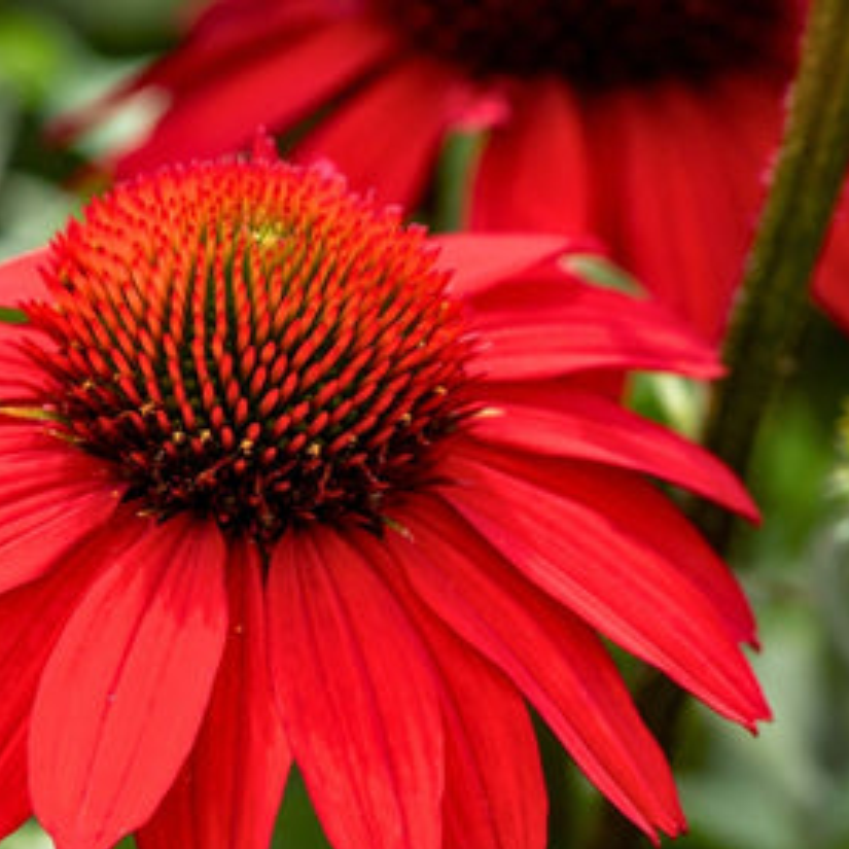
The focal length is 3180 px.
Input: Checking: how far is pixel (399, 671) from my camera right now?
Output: 10.0in
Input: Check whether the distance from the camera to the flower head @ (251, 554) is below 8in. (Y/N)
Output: N
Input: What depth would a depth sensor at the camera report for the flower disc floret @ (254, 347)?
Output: 10.6in
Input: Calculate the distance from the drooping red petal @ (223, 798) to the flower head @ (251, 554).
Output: 1.0in
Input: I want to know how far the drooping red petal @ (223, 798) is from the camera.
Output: 9.7in
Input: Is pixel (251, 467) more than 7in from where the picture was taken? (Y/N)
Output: Y
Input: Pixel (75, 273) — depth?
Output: 10.8in
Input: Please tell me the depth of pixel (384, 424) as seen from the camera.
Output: 10.6in
